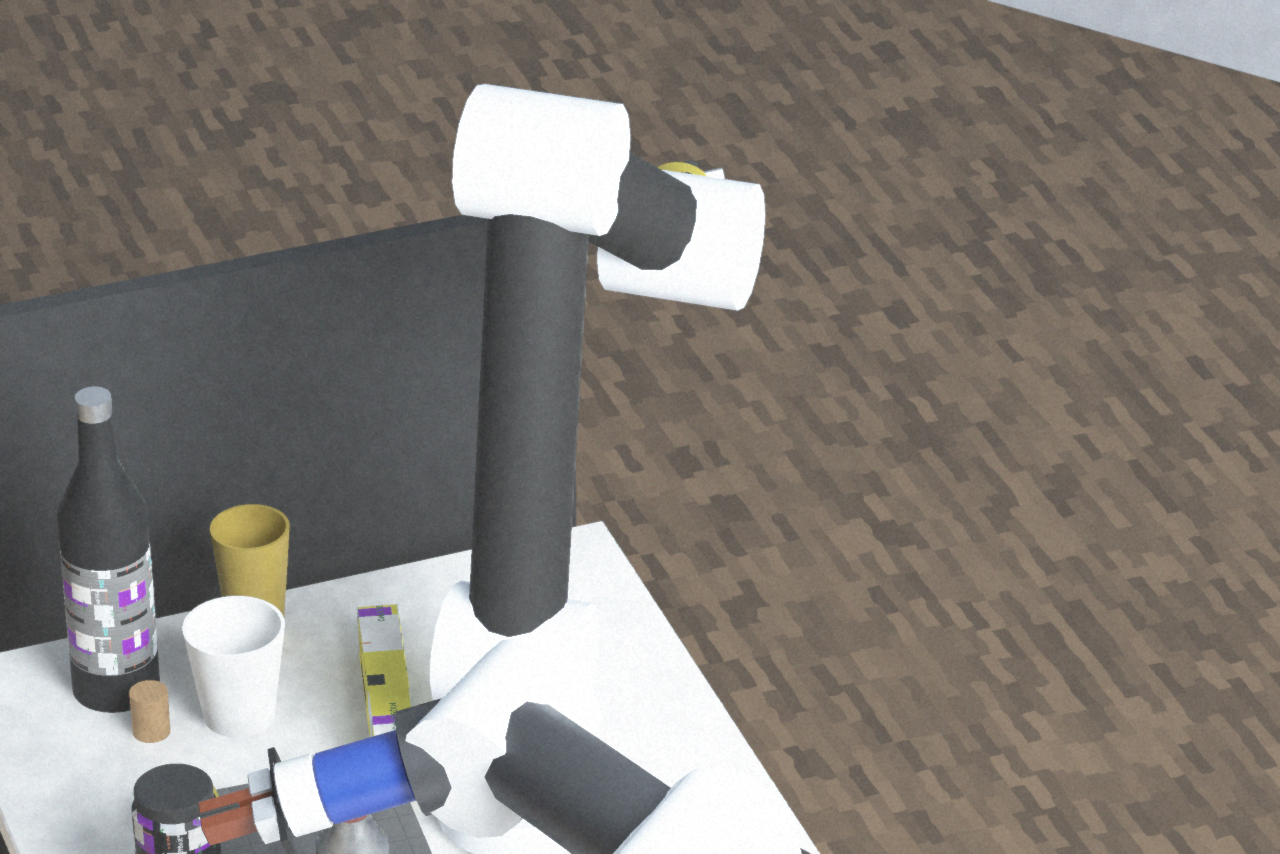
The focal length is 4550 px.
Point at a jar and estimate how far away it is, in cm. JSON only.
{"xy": [171, 810], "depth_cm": 357.9}
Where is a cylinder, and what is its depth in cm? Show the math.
Pixel: (150, 711)
Edge pixels: (147, 680), (152, 742)
Apparent size = √((152 − 147)² + (742 − 680)²) = 62 px
Actual size ≈ 5.3 cm
Distance = focal length × actual size ÷ apparent size = 4550 × 5.3 ÷ 62 = 389.0 cm
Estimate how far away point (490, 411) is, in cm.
359.6
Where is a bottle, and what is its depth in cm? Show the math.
Pixel: (105, 567)
Edge pixels: (60, 553), (149, 546)
Apparent size = √((149 − 60)² + (553 − 546)²) = 89 px
Actual size ≈ 7.5 cm
Distance = focal length × actual size ÷ apparent size = 4550 × 7.5 ÷ 89 = 383.4 cm
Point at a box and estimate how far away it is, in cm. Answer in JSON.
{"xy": [382, 666], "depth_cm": 387.8}
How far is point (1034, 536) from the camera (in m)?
5.34
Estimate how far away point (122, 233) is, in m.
5.91
